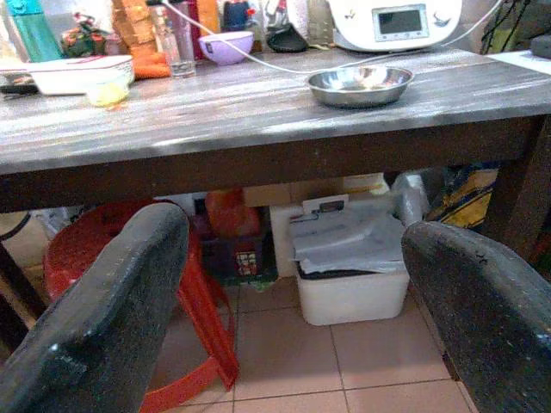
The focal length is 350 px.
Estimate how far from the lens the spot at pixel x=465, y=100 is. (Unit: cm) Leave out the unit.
49.0
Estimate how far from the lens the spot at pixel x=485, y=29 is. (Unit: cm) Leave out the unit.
99.9
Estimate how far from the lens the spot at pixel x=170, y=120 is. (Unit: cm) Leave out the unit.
54.7
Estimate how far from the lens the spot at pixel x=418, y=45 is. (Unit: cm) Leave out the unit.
75.6
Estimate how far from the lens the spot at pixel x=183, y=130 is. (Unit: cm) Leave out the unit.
49.7
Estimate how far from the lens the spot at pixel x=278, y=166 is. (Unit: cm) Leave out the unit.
48.5
